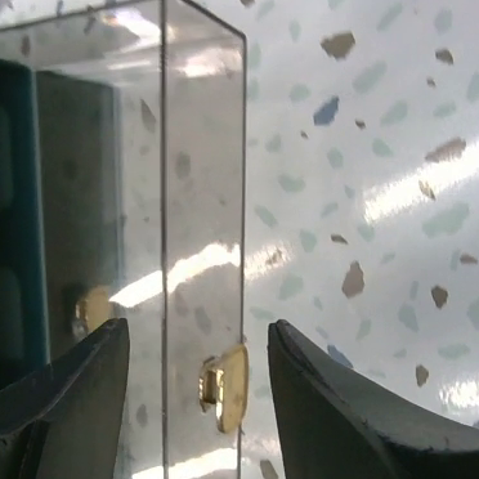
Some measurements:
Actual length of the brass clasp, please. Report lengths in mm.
roughly 35 millimetres

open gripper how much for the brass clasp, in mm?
roughly 23 millimetres

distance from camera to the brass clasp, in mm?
roughly 222 millimetres

